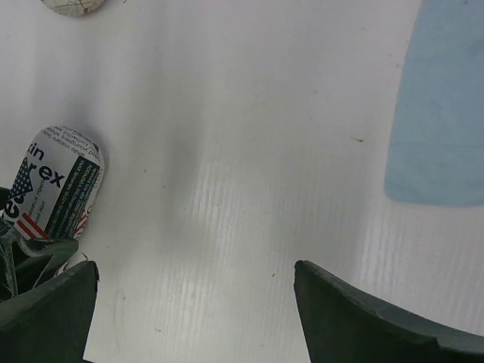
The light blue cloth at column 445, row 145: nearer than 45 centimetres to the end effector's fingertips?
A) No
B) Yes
B
